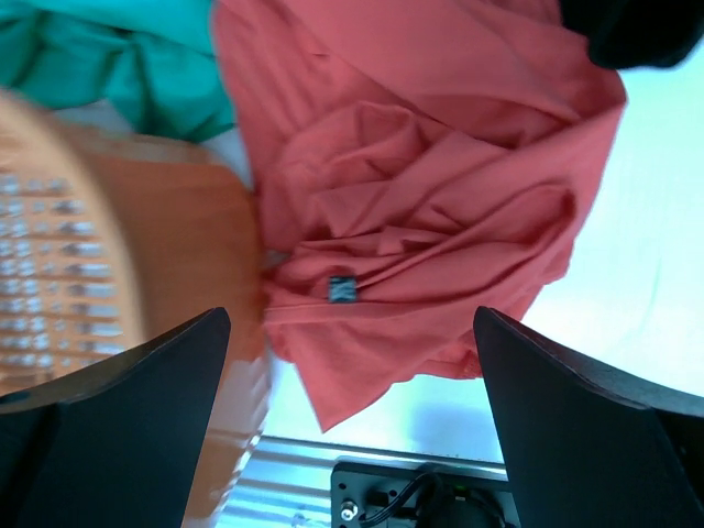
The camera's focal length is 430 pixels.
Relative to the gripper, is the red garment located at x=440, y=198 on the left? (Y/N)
N
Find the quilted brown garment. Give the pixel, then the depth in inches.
I can't see the quilted brown garment here.
